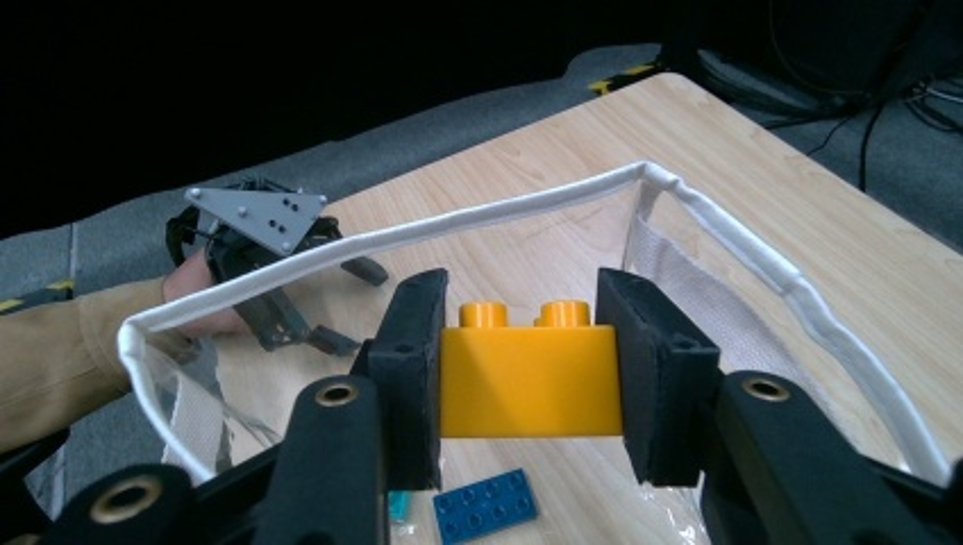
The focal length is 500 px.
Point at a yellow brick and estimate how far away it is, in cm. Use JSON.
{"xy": [528, 380], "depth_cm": 8.9}
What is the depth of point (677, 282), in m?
0.235
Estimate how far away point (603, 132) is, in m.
0.557
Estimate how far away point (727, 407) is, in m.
0.066
